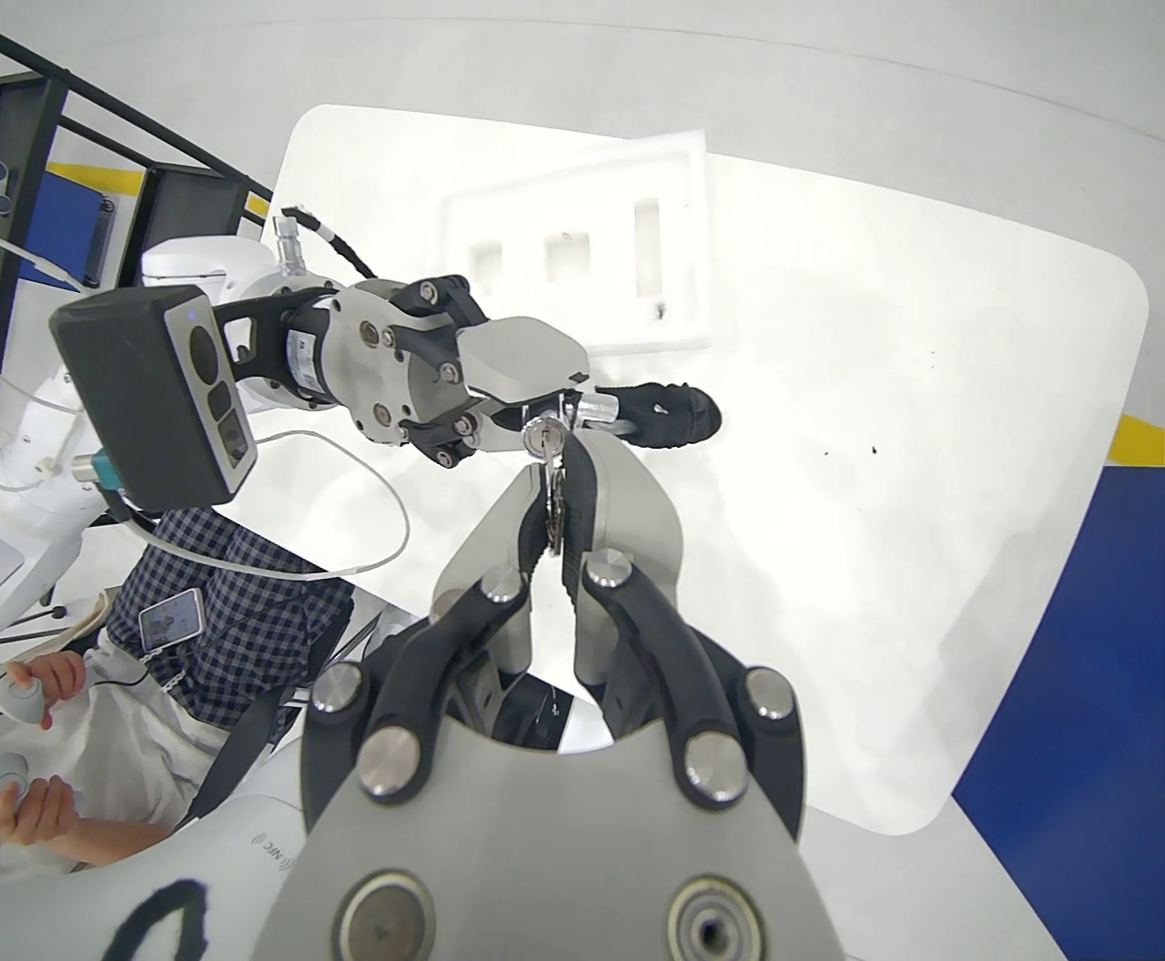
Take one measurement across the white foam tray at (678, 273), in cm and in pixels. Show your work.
True size ≈ 30.0 cm
Edge pixels: (437, 260), (708, 239)
Size in pixels = √((708 − 437)² + (260 − 239)²) = 272 px
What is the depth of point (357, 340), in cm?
19.9
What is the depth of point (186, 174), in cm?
87.1
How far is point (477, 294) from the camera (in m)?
0.488
